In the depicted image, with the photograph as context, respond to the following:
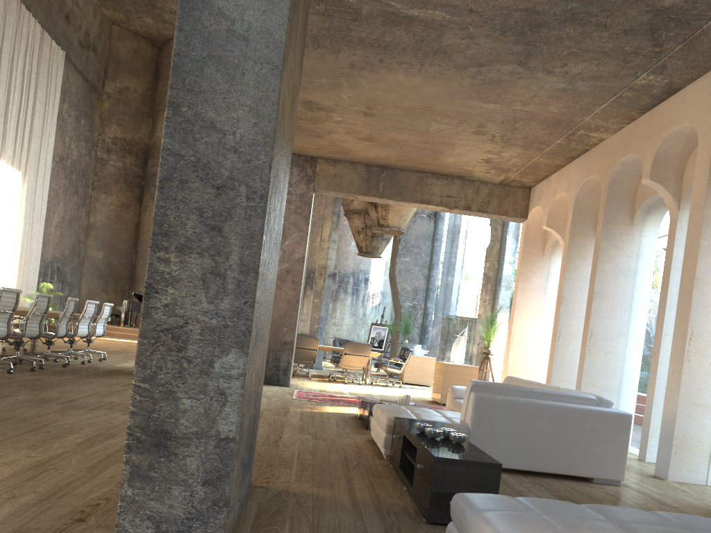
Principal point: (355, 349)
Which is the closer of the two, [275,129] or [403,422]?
[275,129]

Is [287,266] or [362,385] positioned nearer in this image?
[287,266]

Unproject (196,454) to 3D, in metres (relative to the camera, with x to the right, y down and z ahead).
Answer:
(-0.65, 0.43, 2.48)

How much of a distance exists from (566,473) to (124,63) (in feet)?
79.7

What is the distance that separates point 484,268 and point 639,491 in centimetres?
1049

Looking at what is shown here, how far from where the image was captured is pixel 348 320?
23722 millimetres

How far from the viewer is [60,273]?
21.1 m

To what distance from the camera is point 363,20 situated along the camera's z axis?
5605 mm

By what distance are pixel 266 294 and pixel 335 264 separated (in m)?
20.8

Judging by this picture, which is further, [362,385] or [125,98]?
[125,98]

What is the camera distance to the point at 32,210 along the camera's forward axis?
18.1 metres

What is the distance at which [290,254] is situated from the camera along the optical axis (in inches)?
398

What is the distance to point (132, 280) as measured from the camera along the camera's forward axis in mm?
24772

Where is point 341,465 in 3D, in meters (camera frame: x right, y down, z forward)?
(-0.10, 0.86, 4.49)

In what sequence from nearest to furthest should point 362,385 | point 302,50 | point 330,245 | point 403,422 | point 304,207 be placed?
point 302,50
point 403,422
point 304,207
point 362,385
point 330,245

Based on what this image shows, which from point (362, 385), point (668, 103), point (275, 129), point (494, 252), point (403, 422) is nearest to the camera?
point (275, 129)

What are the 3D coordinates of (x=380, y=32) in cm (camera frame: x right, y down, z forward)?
(23, -300, 578)

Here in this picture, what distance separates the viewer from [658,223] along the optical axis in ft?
105

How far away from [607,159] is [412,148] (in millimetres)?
2797

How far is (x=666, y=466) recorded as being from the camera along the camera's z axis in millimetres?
5637

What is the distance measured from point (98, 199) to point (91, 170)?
1.07 m

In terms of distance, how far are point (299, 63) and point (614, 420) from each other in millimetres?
3673

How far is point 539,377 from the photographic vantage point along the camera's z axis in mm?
26940
